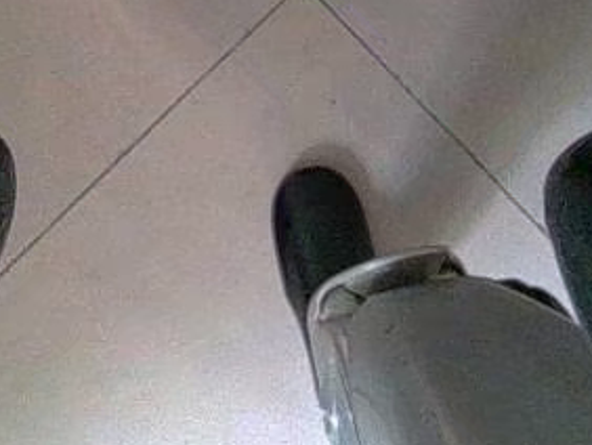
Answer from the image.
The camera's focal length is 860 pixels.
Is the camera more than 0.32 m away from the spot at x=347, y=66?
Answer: Yes.
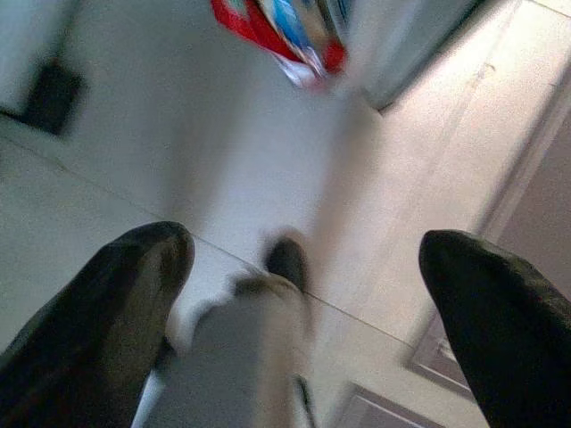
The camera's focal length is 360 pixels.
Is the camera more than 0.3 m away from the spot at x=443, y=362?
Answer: Yes.
